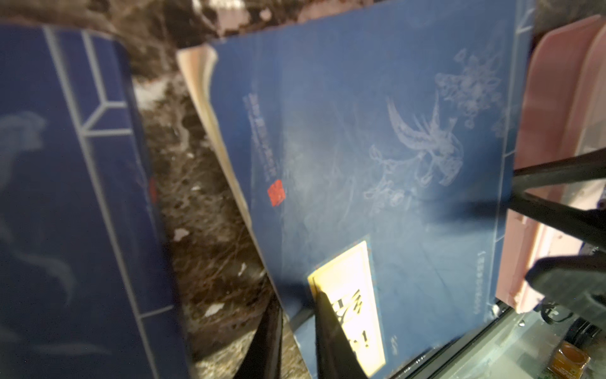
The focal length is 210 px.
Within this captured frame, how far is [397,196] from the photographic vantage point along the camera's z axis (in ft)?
0.302

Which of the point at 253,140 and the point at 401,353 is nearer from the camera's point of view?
the point at 253,140

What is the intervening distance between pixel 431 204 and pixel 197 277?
10.5 centimetres

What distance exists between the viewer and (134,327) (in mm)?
62

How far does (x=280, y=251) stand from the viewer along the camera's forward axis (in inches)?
3.09

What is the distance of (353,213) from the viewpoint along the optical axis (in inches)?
3.37

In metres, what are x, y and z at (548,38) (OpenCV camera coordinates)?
(0.139, -0.075, 0.117)

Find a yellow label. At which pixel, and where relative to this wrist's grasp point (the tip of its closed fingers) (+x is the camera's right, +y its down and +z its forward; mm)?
[361,284], offset (31, -6, 7)

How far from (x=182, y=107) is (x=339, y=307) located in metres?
0.099

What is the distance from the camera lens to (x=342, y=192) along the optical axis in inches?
3.17

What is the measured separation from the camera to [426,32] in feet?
0.239

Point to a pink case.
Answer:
(551, 98)

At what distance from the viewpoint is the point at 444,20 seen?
0.074 metres

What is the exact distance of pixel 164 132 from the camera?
0.060m

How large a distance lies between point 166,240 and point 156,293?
1.4 centimetres

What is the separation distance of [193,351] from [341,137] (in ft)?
0.315

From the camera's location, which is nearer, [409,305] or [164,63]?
[164,63]

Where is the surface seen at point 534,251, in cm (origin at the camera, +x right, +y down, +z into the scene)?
(16.1, 4.3, 14.4)

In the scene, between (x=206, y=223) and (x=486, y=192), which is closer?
(x=206, y=223)
